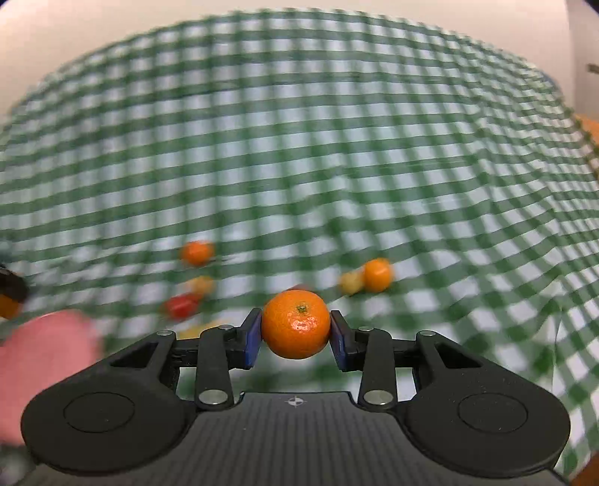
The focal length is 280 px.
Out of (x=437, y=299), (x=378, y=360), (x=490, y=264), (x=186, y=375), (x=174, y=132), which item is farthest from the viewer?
(x=174, y=132)

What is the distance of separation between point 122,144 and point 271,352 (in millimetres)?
484

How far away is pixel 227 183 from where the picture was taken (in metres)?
0.469

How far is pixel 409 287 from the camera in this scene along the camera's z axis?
31.6 cm

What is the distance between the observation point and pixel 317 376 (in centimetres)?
22.2

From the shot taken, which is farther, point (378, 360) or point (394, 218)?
point (394, 218)

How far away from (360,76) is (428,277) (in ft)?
1.432

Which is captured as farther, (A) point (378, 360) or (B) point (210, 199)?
(B) point (210, 199)

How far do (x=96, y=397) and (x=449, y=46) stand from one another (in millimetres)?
868

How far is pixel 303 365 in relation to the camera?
23.7 centimetres

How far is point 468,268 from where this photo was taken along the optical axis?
1.037 ft

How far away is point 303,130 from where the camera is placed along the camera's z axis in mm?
493

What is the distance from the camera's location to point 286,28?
45.9 centimetres

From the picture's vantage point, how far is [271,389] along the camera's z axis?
21.6cm

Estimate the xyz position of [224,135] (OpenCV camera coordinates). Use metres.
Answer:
(-0.135, -0.216, 0.483)

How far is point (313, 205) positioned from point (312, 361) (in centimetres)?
26.2

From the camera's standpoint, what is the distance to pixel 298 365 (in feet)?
0.779

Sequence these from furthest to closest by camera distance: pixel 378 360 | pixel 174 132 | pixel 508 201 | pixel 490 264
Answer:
pixel 174 132
pixel 508 201
pixel 490 264
pixel 378 360

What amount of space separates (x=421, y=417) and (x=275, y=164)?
0.479m

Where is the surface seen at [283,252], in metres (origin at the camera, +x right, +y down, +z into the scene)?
(-0.019, 0.003, 0.391)

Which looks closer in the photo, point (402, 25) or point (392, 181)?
point (392, 181)

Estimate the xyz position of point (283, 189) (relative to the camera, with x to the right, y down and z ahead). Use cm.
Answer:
(-2.2, -10.3, 46.6)

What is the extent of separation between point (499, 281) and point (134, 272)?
0.509 metres
